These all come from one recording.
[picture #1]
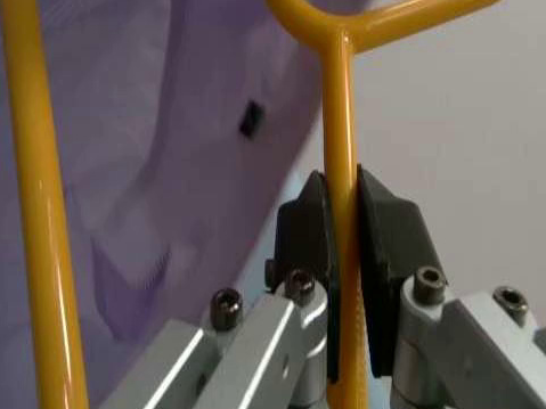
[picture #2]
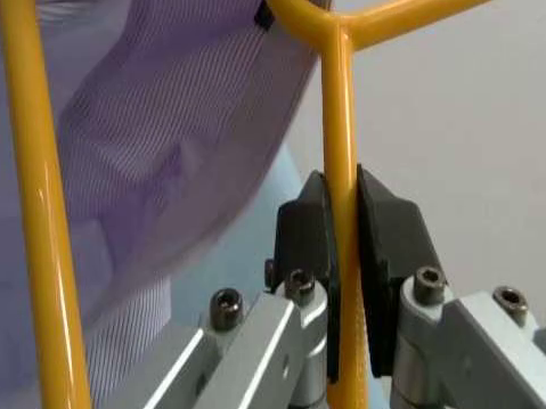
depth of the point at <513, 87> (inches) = 22
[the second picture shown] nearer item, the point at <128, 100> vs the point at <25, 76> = point at <25, 76>
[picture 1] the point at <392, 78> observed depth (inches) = 24
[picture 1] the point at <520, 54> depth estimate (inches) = 23
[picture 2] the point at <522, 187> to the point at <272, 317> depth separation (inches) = 19
